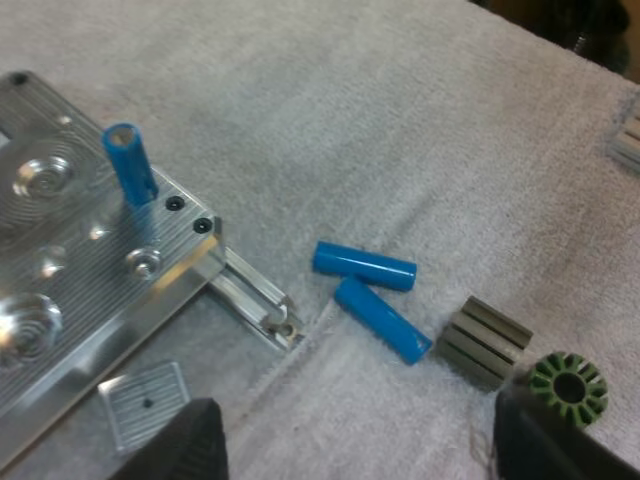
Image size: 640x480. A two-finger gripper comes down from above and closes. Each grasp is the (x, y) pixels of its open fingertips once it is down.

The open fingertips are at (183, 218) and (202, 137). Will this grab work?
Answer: No

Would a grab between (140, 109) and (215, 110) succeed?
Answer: No

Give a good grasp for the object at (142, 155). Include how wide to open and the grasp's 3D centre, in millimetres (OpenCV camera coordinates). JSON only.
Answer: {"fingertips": [[96, 185], [171, 163]], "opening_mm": 41, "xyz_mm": [-106, -41, 329]}

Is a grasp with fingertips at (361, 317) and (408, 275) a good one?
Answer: No

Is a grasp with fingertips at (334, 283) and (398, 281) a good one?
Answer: No

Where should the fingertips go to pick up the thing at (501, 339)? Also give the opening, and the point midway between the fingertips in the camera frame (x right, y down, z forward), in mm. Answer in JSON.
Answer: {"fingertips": [[378, 360], [414, 312]], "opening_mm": 39, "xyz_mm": [39, 51, 364]}

